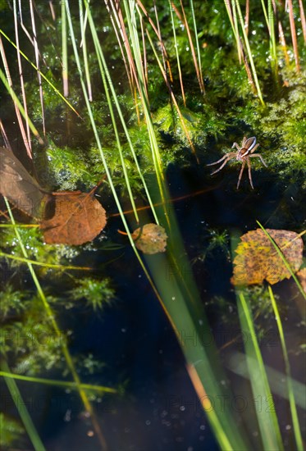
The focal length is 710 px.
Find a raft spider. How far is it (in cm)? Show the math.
Pixel: (241, 157)
Endpoints: (212, 175), (258, 144)
Span in the image = √((258 - 212)² + (175 - 144)²) = 55 px
Physical span ≈ 2.9 cm
Distance from the camera = focal length × physical span / span in the image = 710 × 2.9 / 55 = 37.4 cm
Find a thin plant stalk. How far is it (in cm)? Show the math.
Pixel: (173, 100)
Endpoints: (147, 29), (198, 162)
Span in the image = √((198 - 147)² + (162 - 29)²) = 142 px
Physical span ≈ 7.4 cm
Distance from the camera = focal length × physical span / span in the image = 710 × 7.4 / 142 = 37.0 cm
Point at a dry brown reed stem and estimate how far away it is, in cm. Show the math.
Pixel: (22, 87)
Endpoints: (14, 8), (30, 157)
Span in the image = √((30 - 14)² + (157 - 8)²) = 150 px
Physical span ≈ 7.4 cm
Distance from the camera = focal length × physical span / span in the image = 710 × 7.4 / 150 = 35.0 cm
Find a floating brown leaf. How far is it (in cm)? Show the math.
Pixel: (266, 257)
Endpoints: (234, 270), (302, 242)
Span in the image = √((302 - 234)² + (270 - 242)²) = 74 px
Physical span ≈ 3.4 cm
Distance from the camera = focal length × physical span / span in the image = 710 × 3.4 / 74 = 32.6 cm
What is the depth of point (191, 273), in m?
0.323
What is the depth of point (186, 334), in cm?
30.3
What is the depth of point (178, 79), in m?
0.411
